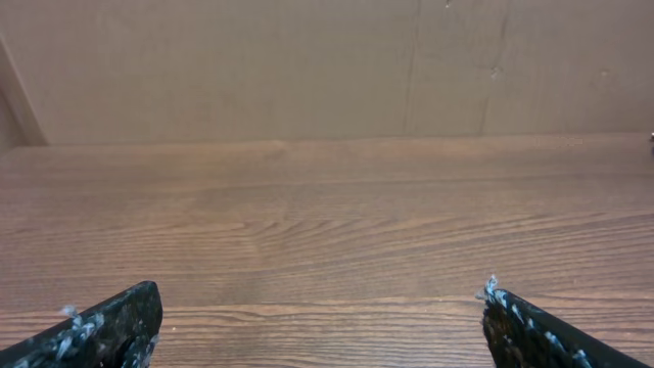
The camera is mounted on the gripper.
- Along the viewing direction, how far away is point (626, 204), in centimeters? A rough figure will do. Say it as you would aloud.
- forty-two centimetres
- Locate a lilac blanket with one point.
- not in view
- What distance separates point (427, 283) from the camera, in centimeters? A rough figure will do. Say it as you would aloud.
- thirty-two centimetres
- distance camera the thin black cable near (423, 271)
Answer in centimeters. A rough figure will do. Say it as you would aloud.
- not in this picture
